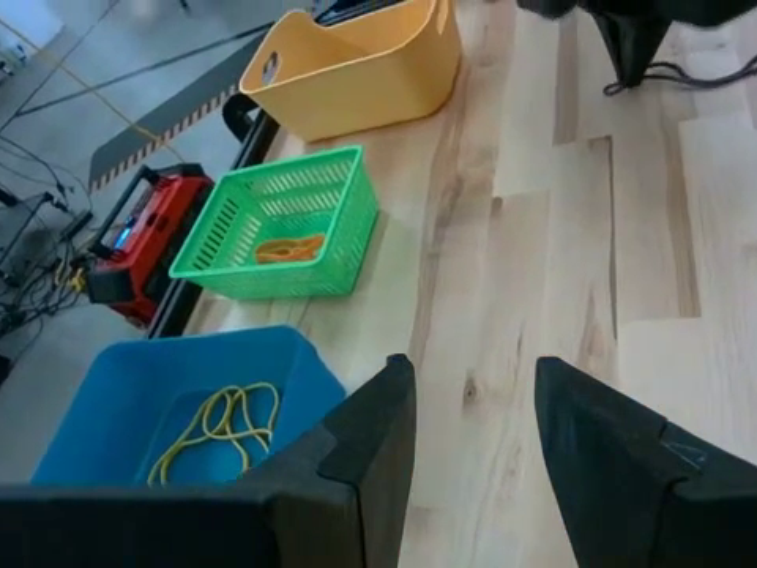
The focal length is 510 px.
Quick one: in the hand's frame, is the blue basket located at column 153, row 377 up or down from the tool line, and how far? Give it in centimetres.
down 13.7 cm

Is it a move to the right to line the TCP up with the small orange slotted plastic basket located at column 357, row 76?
no

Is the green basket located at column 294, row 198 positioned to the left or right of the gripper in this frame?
left

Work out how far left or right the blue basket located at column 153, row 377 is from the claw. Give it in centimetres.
left 21.8 cm

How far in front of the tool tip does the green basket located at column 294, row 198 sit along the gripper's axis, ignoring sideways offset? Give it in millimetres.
352 mm

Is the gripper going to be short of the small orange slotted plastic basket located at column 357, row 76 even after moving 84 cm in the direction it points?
no

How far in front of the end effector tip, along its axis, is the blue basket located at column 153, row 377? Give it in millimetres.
238 mm

